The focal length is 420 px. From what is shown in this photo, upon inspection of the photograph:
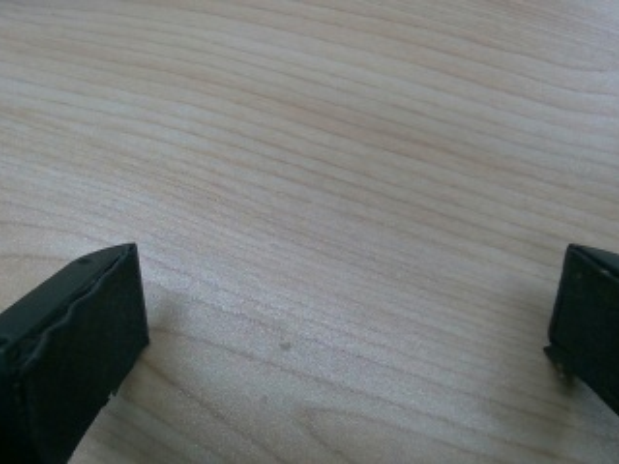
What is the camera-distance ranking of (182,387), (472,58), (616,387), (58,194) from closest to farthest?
(616,387)
(182,387)
(58,194)
(472,58)

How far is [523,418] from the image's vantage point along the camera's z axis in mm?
88

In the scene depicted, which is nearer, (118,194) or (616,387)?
(616,387)

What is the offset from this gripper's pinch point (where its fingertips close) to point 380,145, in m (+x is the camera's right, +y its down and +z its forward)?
(0.011, -0.031, 0.008)

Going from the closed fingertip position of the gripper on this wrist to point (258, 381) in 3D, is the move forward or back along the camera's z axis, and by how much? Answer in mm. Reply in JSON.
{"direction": "back", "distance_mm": 21}

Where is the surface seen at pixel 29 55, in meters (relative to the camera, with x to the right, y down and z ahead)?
(-0.092, -0.058, 0.138)

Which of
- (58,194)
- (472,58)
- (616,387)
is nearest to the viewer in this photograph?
(616,387)

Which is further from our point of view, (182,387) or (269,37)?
(269,37)

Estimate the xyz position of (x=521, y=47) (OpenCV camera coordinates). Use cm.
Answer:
(7.0, -6.1, 13.8)

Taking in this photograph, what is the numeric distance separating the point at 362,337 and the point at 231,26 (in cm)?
11.3

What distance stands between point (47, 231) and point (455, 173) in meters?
0.109

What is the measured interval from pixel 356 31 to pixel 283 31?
2.5 cm

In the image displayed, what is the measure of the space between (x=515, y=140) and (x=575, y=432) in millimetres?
76

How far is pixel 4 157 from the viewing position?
4.67 inches

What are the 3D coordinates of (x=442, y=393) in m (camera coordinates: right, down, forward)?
(0.028, 0.035, 0.090)

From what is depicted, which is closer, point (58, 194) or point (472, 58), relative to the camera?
point (58, 194)

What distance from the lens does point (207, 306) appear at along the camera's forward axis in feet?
0.325

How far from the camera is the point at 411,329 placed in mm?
96

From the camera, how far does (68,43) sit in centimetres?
14.0

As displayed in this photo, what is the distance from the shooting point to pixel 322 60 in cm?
13.6

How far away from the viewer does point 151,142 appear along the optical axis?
121 mm

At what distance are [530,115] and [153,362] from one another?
0.405 feet

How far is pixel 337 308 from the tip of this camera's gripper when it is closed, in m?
0.018

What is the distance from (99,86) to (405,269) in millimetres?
109

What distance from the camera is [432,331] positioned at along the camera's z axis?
0.096 metres

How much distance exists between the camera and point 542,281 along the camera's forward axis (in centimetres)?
10.1

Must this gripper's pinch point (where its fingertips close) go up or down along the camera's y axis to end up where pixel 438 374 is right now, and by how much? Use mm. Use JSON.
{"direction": "down", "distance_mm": 25}
